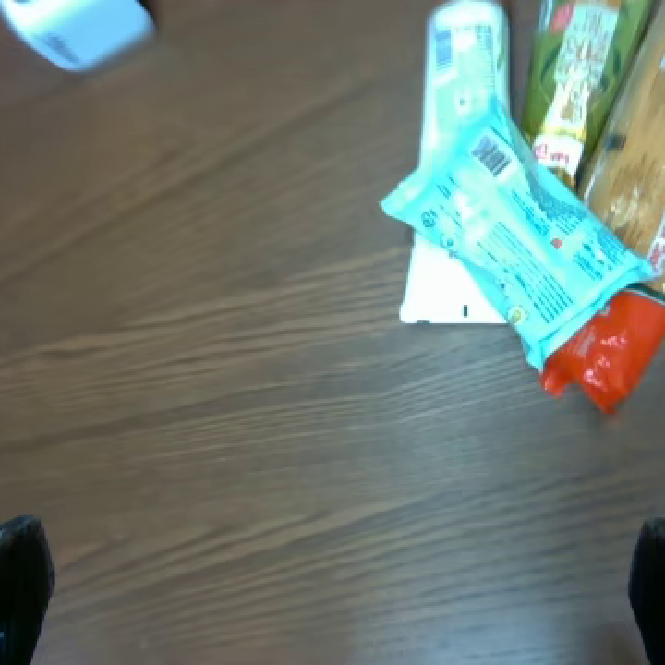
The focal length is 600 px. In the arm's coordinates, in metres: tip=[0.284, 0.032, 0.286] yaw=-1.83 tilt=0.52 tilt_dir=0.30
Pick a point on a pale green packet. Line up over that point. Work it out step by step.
Pale green packet: pixel (484, 204)
Where the gripper would land: (477, 389)
Offset right in the picture ≈ 0.008 m
Offset up in the picture ≈ 0.105 m
Picture right, in the arm's axes = (cos(yaw), sin(yaw)) = (cos(-1.83), sin(-1.83)) = (-0.256, -0.967)
Picture up, in the arm's axes = (-sin(yaw), cos(yaw)) = (0.967, -0.256)
Move = offset right × picture right + offset up × picture up = 0.008 × (-0.256, -0.967) + 0.105 × (0.967, -0.256) = (0.099, -0.035) m
Goal = tip + move = (0.284, 0.032) + (0.099, -0.035) = (0.383, -0.003) m
Distance to move = √(0.099² + (-0.035)²) = 0.105 m
Already lined up (within 0.02 m)? 0.105 ≥ 0.02, so no
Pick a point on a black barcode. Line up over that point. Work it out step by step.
Black barcode: pixel (488, 156)
Where the gripper would land: (477, 389)
Offset right in the picture ≈ 0.010 m
Offset up in the picture ≈ 0.129 m
Picture right, in the arm's axes = (cos(yaw), sin(yaw)) = (cos(-1.83), sin(-1.83)) = (-0.256, -0.967)
Picture up, in the arm's axes = (-sin(yaw), cos(yaw)) = (0.967, -0.256)
Move = offset right × picture right + offset up × picture up = 0.010 × (-0.256, -0.967) + 0.129 × (0.967, -0.256) = (0.122, -0.043) m
Goal = tip + move = (0.284, 0.032) + (0.122, -0.043) = (0.406, -0.011) m
Distance to move = √(0.122² + (-0.043)²) = 0.129 m
Already lined up (within 0.02 m)? 0.129 ≥ 0.02, so no
